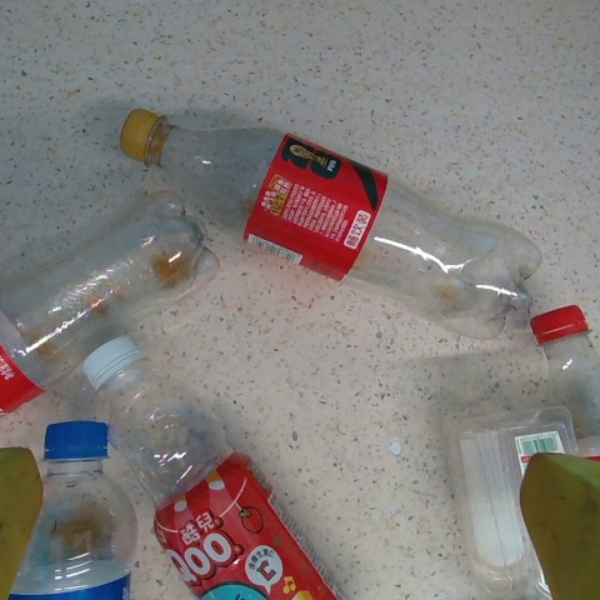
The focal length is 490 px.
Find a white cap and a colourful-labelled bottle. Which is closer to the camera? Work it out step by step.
White cap: pixel (120, 350), depth: about 25.3 cm
Colourful-labelled bottle: pixel (229, 538), depth: about 21.7 cm
Depths: 21.7 < 25.3
Closer: colourful-labelled bottle
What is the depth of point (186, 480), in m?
0.227
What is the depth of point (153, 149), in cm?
28.5
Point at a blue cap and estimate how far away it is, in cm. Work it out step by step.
Position in the image: (70, 440)
Opposite edges: (45, 440), (106, 440)
Apparent span = 106 - 45 = 61 px
Actual span: about 2.9 cm
Depth = focal length * actual span / apparent span = 490 * 2.9 / 61 = 23.3 cm
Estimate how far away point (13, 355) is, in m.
0.230
